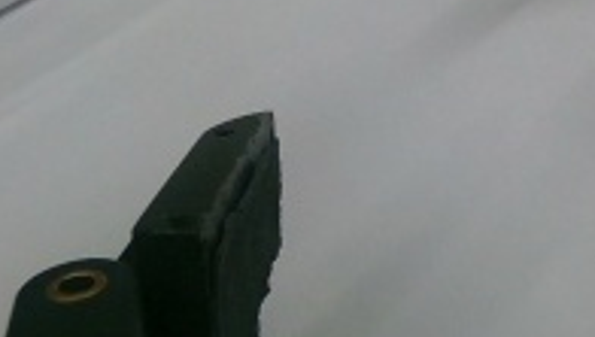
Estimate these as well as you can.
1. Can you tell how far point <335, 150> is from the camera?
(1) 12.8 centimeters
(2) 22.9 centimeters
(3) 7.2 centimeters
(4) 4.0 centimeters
2
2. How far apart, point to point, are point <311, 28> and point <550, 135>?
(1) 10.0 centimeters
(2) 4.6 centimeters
1
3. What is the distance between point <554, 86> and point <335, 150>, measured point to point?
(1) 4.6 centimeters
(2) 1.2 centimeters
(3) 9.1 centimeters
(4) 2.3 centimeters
3
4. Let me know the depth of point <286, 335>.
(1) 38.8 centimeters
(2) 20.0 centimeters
2
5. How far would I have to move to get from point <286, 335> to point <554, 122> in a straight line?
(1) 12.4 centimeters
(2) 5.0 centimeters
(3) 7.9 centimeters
1
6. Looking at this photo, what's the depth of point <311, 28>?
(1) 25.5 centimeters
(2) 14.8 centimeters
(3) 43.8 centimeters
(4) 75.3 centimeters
1
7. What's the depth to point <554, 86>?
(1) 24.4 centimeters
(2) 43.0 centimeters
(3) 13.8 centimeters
1
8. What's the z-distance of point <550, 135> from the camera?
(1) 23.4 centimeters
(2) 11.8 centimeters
1
